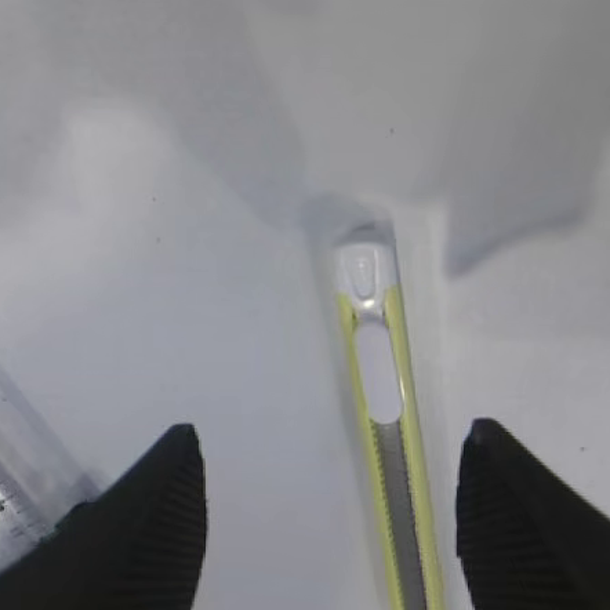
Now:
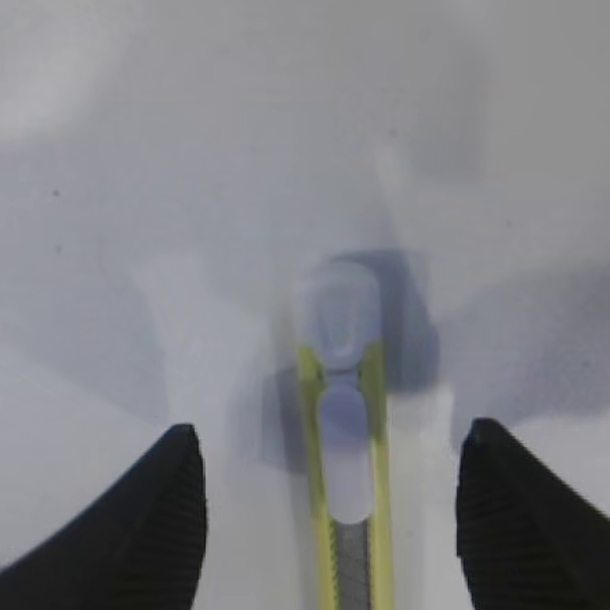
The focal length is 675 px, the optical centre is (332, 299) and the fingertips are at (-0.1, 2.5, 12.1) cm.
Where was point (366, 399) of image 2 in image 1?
[390, 331]
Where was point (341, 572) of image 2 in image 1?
[385, 464]
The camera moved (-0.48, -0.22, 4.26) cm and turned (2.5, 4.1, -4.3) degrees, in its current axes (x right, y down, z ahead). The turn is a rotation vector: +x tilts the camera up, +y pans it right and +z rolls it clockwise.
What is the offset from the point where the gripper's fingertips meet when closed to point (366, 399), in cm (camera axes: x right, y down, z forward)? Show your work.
Match in image 1: (390, 331)
Lens distortion: small
Without the rotation = (390, 331) rotated by (-2.5, -4.1, 4.3) degrees = (338, 363)
Disparity in y = 363 − 399 = -36 px
Pixels from centre = 363 − 299 = 64 px
Depth = (focal length × move down − pixels from centre × move ahead) / disparity = (675 × (-0.22) − 64 × 4.26) / (-36) = (-148.5 − 272.64) / (-36) = -421.14 / (-36) = 11.7 cm
Right of the camera = (x − centre x) × depth / focal length = (366 − 332) × 11.7 / 675 = 0.6 cm
Down from the camera = (y − centre y) × depth / focal length = (399 − 299) × 11.7 / 675 = 1.7 cm
Offset = (right, down, depth) − fingertips = (0.6, 1.7, 11.7) − (-0.1, 2.5, 12.1) = (0.7, -0.8, -0.4) cm
Between the fingers? yes
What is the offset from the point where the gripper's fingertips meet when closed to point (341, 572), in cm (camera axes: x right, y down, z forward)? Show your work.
Match in image 1: (385, 464)
Lens distortion: small
Without the rotation = (385, 464) rotated by (-2.5, -4.1, 4.3) degrees = (323, 497)
Disparity in y = 497 − 572 = -75 px
Pixels from centre = 497 − 299 = 198 px
Depth = (focal length × move down − pixels from centre × move ahead) / disparity = (675 × (-0.22) − 198 × 4.26) / (-75) = (-148.5 − 843.48) / (-75) = -991.98 / (-75) = 13.2 cm
Right of the camera = (x − centre x) × depth / focal length = (341 − 332) × 13.2 / 675 = 0.2 cm
Down from the camera = (y − centre y) × depth / focal length = (572 − 299) × 13.2 / 675 = 5.3 cm
Offset = (right, down, depth) − fingertips = (0.2, 5.3, 13.2) − (-0.1, 2.5, 12.1) = (0.3, 2.8, 1.1) cm
Between the fingers? no
